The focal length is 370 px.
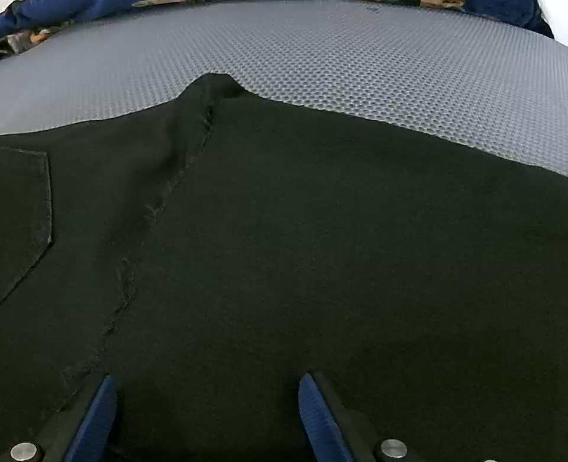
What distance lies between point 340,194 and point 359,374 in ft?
0.25

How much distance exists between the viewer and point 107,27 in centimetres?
39.1

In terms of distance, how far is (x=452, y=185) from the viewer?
16.4 cm

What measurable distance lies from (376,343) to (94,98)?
0.924 ft

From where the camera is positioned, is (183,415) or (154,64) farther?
(154,64)

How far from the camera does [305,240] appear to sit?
146 mm

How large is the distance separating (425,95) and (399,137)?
8.3 centimetres

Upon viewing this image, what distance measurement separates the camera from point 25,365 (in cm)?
12.0

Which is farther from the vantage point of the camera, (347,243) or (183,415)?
(347,243)

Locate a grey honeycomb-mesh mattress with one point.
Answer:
(386, 54)

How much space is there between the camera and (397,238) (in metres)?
0.15

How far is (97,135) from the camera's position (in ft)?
0.63

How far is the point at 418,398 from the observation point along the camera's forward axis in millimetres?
109

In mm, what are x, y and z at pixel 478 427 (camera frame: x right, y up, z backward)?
(72, -63, -101)

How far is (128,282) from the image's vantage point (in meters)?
0.14

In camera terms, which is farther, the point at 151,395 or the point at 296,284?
the point at 296,284

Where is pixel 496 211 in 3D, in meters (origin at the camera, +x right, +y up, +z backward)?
(0.104, 0.013, -0.156)

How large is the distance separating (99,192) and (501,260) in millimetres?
193
